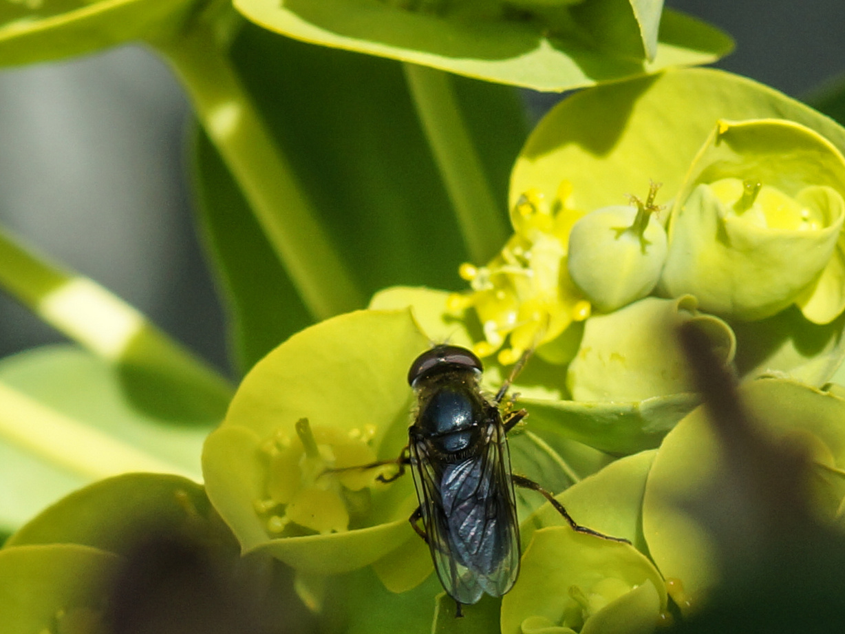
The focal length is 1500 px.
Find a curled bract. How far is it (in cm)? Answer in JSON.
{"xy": [325, 450], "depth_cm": 5.2}
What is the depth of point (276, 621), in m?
0.050
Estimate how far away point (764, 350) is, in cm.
5.4
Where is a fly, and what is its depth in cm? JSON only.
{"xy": [466, 476], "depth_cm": 5.8}
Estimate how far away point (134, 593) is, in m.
0.048
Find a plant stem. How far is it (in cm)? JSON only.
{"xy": [261, 172], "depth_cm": 6.5}
